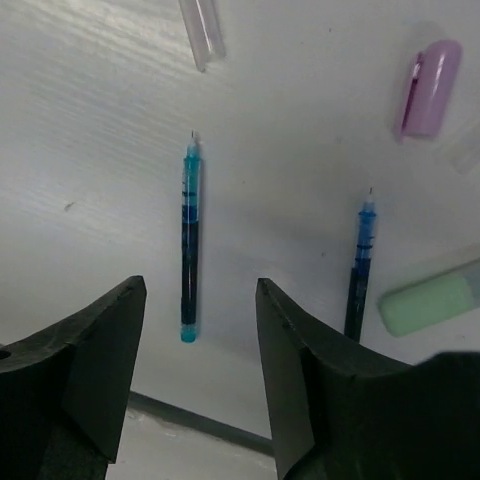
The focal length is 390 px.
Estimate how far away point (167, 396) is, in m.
0.260
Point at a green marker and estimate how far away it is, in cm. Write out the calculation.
Position in the image: (455, 295)
Edges: (449, 270), (464, 313)
Apparent size = sqrt((464 - 449)**2 + (313 - 270)**2) = 46 px
Physical size ~ 2.4 cm
Depth = focal length * physical size / apparent size = 390 * 2.4 / 46 = 20.3 cm
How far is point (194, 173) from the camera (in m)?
0.207
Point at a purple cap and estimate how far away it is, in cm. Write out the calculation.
Position in the image: (430, 85)
Edges: (409, 83), (450, 95)
Apparent size = sqrt((450 - 409)**2 + (95 - 83)**2) = 43 px
Physical size ~ 1.8 cm
Depth = focal length * physical size / apparent size = 390 * 1.8 / 43 = 16.3 cm
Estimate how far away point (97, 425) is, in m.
0.092
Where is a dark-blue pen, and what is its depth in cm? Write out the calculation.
Position in the image: (190, 240)
Edges: (188, 342), (192, 134)
Apparent size = sqrt((192 - 188)**2 + (342 - 134)**2) = 208 px
Physical size ~ 12.3 cm
Depth = focal length * physical size / apparent size = 390 * 12.3 / 208 = 23.1 cm
